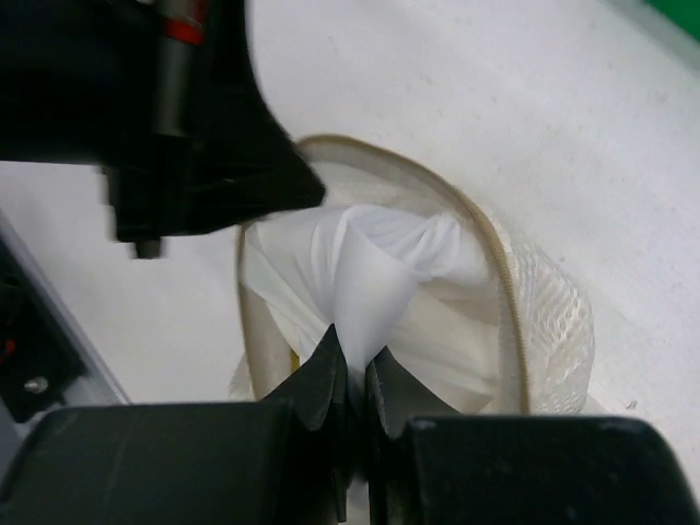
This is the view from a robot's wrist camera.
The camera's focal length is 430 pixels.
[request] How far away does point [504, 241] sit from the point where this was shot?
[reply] Roughly 30.2 cm from the viewpoint.
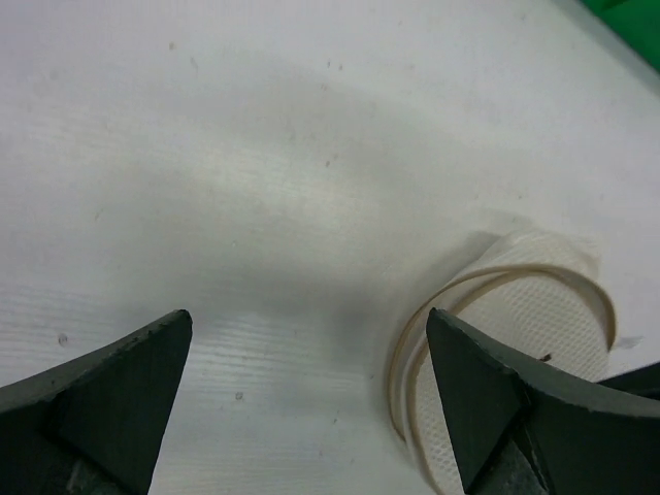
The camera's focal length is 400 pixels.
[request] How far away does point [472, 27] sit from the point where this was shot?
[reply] Roughly 27.6 cm from the viewpoint.
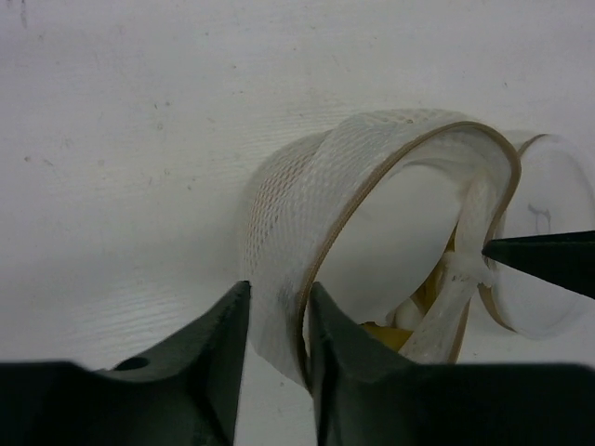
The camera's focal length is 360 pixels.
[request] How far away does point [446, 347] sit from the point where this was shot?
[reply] Roughly 22.0 cm from the viewpoint.
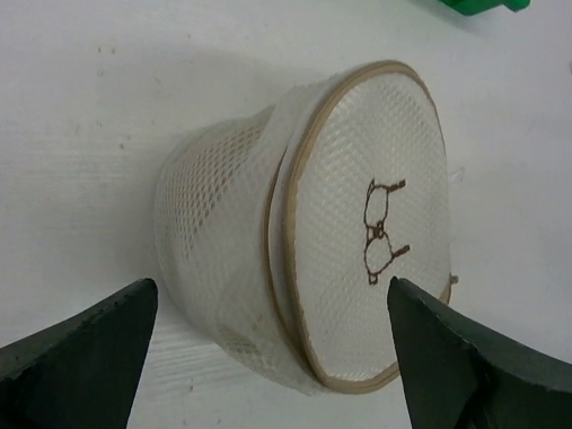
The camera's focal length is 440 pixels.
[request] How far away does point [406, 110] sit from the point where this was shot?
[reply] Roughly 22.5 cm from the viewpoint.
